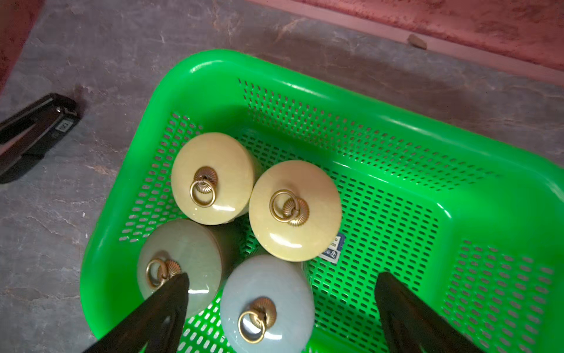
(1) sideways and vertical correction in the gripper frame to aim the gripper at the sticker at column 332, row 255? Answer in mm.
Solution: 65 mm to the right, 105 mm down.
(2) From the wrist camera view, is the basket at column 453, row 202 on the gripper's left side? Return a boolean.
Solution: False
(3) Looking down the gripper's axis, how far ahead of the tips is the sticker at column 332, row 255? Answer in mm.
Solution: 115 mm.
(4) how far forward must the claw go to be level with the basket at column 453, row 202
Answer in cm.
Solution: 12.3 cm.
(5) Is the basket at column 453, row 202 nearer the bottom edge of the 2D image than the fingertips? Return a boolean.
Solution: False.
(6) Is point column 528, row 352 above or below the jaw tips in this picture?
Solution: Below.
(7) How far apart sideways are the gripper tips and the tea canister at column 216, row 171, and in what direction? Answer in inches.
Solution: 2.2 in to the left.
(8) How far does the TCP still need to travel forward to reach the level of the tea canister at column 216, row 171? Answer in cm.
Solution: 9.7 cm.
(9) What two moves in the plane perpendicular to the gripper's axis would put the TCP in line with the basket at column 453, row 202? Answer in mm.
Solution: 194 mm to the right, 37 mm down.
